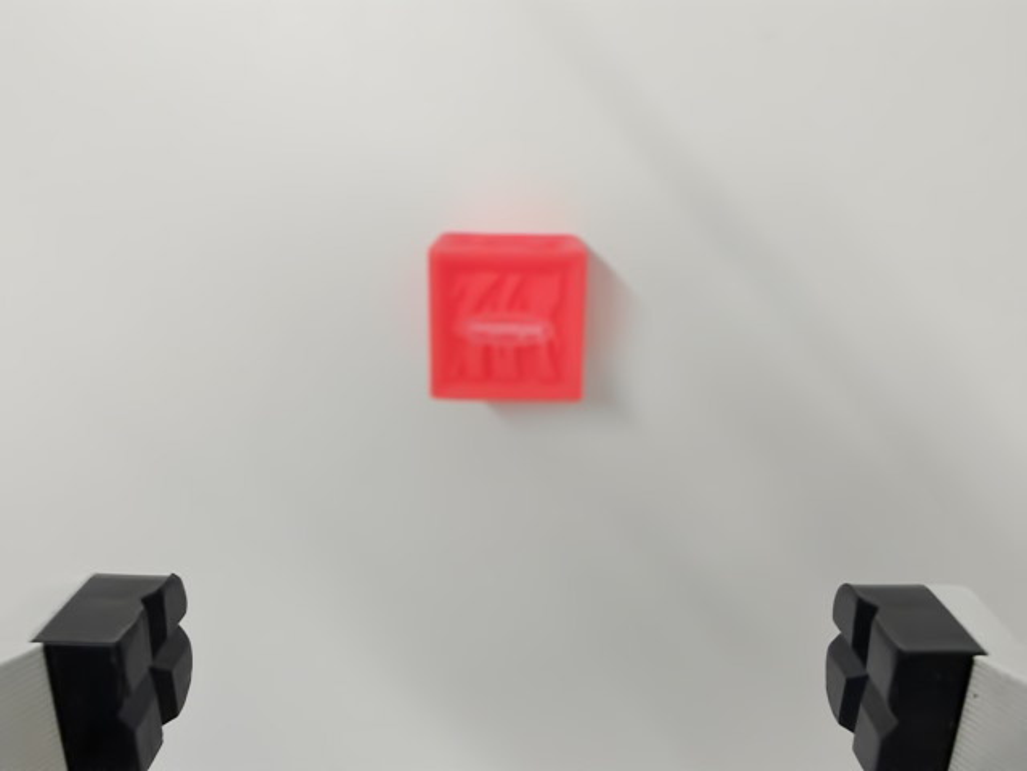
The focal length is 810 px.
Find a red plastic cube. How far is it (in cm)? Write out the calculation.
Location: (507, 293)
Opposite edges: (432, 316), (583, 316)
Apparent size = 583 - 432 = 151 px
Physical size ≈ 5.1 cm
Distance from the camera = focal length · physical size / apparent size = 810 · 5.1 / 151 = 27.4 cm
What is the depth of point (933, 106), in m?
0.31
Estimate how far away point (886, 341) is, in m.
0.33
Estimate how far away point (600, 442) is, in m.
0.34
